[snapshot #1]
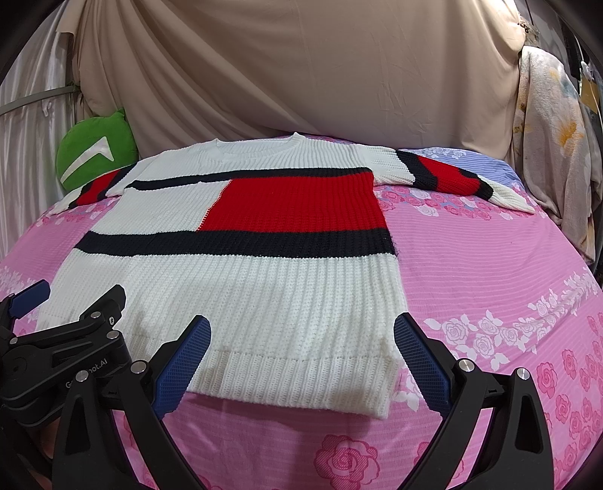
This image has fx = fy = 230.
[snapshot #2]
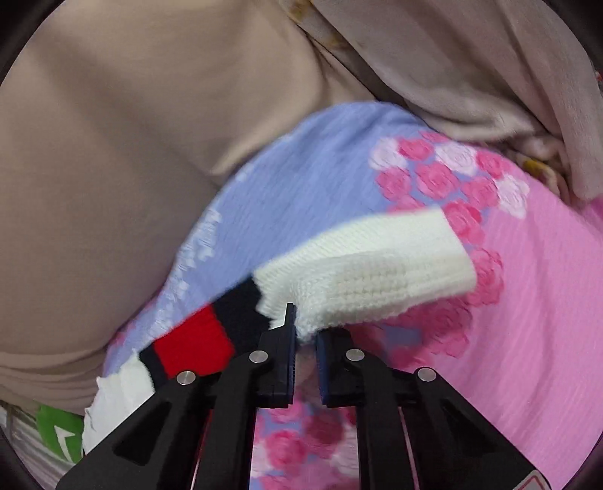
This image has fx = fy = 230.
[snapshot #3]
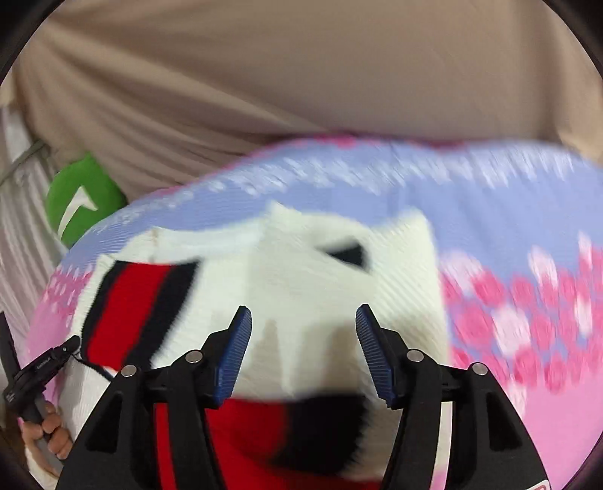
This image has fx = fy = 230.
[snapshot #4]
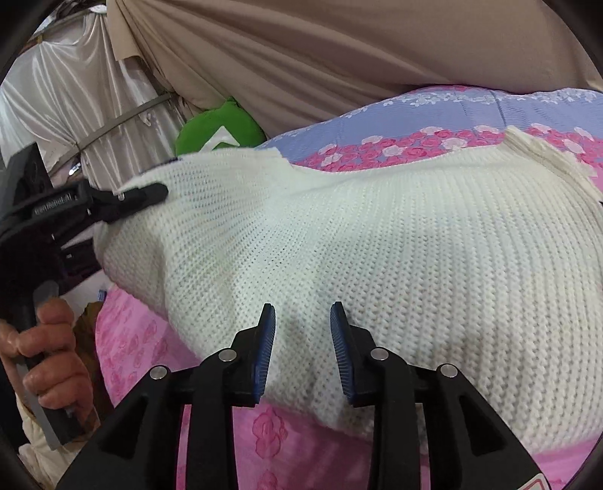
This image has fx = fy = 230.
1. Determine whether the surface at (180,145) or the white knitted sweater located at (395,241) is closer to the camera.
the white knitted sweater located at (395,241)
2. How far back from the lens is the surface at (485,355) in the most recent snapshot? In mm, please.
around 72 millimeters
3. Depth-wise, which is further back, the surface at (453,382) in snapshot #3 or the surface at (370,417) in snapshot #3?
the surface at (370,417) in snapshot #3
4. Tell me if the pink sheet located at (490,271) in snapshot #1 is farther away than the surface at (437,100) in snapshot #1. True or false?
false
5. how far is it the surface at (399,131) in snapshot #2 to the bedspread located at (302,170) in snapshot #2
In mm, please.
around 96 millimeters
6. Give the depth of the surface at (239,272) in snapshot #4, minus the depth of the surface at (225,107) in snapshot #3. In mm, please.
-142 millimeters
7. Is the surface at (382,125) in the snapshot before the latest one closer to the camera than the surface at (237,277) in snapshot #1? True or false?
false
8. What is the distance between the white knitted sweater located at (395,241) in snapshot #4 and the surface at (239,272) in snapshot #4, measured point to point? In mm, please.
around 106 millimeters
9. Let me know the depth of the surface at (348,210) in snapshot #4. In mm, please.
around 177 millimeters
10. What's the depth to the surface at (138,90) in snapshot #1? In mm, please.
around 480 millimeters
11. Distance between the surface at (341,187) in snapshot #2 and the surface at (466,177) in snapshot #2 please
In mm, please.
around 98 millimeters
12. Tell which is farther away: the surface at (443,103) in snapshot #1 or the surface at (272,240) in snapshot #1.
the surface at (443,103) in snapshot #1
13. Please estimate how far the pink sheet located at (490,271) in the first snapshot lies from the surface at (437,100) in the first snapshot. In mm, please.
around 541 millimeters
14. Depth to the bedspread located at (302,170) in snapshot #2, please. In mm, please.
around 184 millimeters
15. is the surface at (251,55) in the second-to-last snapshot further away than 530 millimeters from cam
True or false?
false
